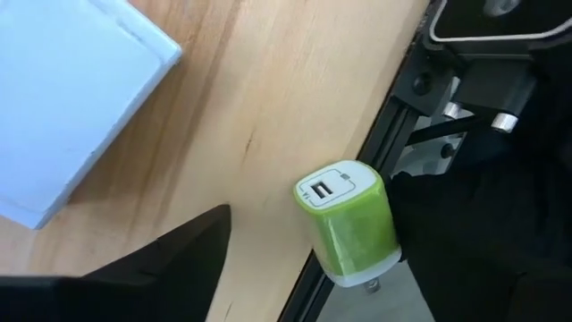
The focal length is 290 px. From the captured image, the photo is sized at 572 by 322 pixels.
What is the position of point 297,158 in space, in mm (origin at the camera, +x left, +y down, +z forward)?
(-3, -2, 107)

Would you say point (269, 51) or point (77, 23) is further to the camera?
point (269, 51)

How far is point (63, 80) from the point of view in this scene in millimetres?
65

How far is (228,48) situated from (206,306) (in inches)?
3.04

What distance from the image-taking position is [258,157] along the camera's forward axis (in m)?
0.10

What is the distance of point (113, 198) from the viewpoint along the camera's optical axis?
90mm

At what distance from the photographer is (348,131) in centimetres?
11.0

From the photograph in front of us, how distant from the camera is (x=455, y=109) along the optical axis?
10.0 cm

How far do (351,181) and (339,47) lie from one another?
0.05m

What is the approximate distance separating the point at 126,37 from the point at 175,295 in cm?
6.0

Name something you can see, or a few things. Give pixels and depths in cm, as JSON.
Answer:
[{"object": "glossy green USB charger cube", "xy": [347, 224], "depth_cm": 9.3}]

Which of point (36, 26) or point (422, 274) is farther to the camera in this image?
point (422, 274)

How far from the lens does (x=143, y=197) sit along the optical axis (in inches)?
3.68

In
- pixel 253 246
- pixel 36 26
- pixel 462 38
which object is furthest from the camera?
pixel 253 246

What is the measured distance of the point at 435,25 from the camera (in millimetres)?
100

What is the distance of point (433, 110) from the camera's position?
115 millimetres

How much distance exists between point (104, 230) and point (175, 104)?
0.05 metres

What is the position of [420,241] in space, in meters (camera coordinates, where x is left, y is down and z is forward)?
(-0.041, 0.024, 0.090)
